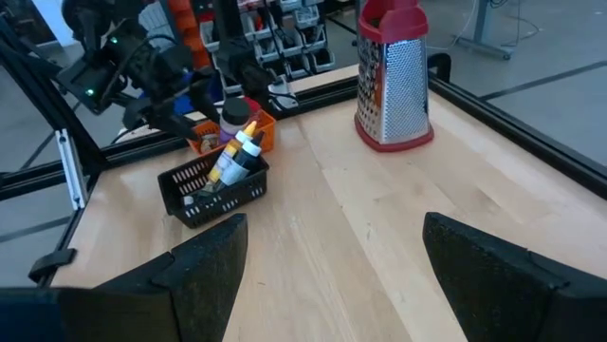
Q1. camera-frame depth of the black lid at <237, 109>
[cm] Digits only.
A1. 52.1

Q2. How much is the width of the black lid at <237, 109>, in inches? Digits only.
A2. 1.7

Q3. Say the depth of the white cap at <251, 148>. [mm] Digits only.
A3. 472

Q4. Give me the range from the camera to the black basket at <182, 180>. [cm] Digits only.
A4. 51.4

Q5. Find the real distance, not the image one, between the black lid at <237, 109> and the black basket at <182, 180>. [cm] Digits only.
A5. 15.0

